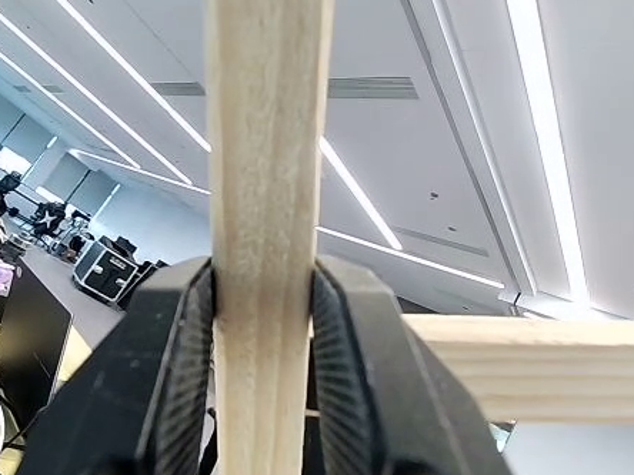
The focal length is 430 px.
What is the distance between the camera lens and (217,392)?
101 mm

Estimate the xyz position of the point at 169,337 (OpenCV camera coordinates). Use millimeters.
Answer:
(-23, 15, 63)

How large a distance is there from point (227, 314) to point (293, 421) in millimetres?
32

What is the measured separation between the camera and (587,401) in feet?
0.431

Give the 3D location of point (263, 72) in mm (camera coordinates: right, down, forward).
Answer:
(-10, -31, 81)

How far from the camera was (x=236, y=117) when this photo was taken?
82mm

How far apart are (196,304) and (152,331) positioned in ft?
0.051

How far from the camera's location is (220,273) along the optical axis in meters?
0.091

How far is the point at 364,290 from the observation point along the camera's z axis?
7.9cm

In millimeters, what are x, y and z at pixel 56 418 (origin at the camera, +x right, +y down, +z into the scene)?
(-33, 23, 50)

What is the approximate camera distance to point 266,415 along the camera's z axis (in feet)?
0.330

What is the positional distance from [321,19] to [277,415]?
3.36 inches

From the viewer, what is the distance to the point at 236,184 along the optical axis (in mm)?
85

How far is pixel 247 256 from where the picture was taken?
0.090 m

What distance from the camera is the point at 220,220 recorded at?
8.7cm

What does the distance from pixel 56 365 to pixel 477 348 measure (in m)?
0.709
